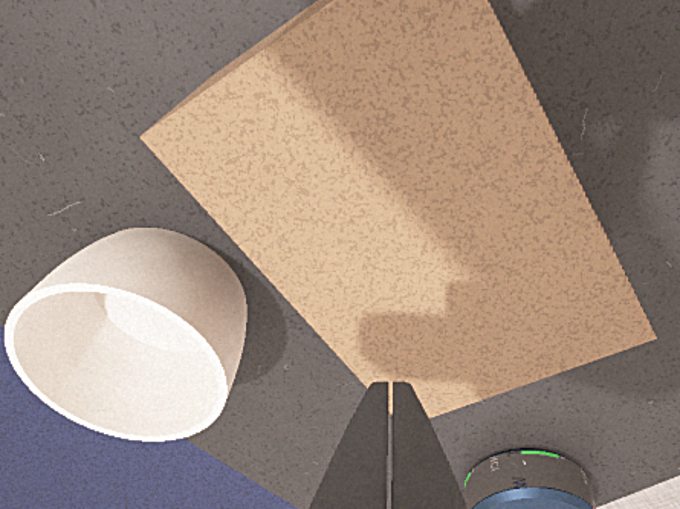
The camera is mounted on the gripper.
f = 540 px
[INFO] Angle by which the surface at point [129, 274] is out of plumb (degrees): 1
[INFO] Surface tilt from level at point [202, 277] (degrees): 83
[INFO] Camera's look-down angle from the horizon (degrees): 54
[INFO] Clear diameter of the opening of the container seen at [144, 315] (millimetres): 98
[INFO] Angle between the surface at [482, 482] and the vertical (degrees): 0
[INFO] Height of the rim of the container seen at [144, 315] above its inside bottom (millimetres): 55
